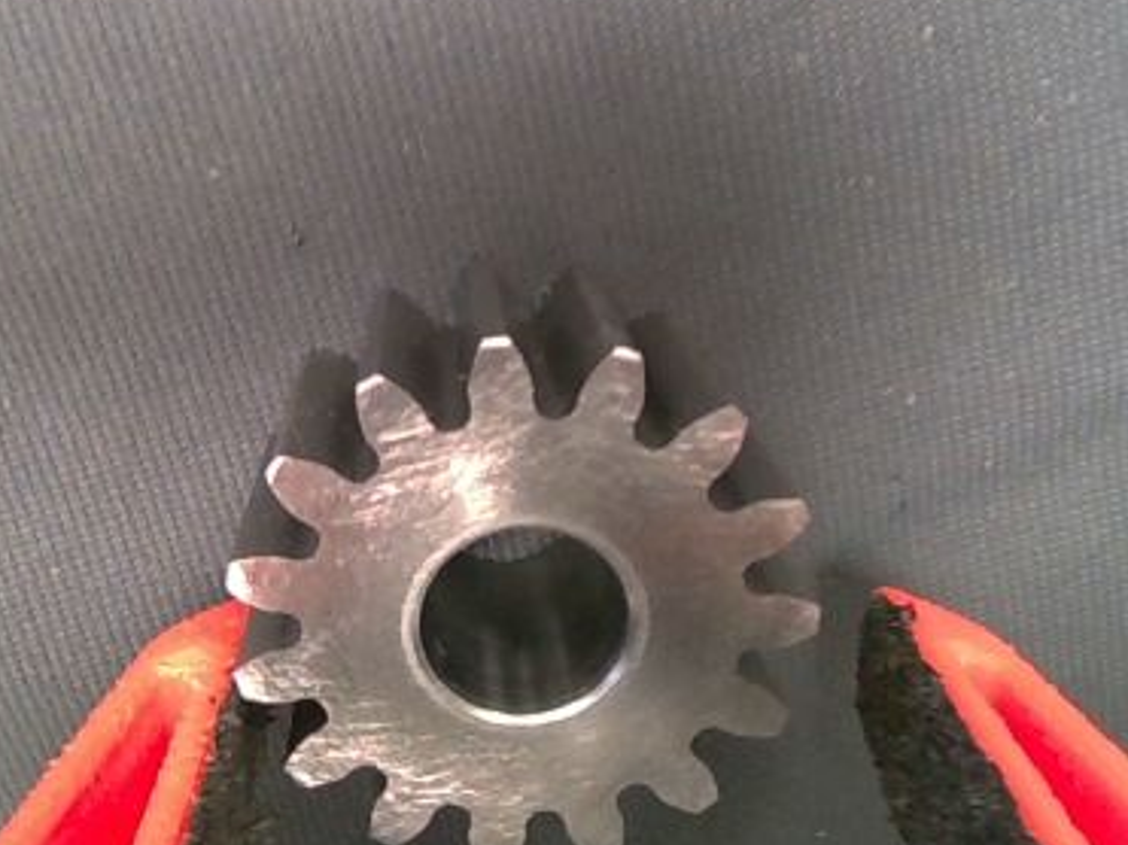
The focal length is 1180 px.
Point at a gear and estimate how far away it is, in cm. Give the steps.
Position in the image: (542, 645)
Edge pixels: (358, 768), (664, 410)
Apparent span = √((664 - 358)² + (768 - 410)²) = 471 px
Real span ≈ 3.2 cm
Depth = focal length · real span / apparent span = 1180 · 3.2 / 471 = 8.0 cm
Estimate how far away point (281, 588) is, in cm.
7.6
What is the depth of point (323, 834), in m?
0.12
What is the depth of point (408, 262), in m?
0.10
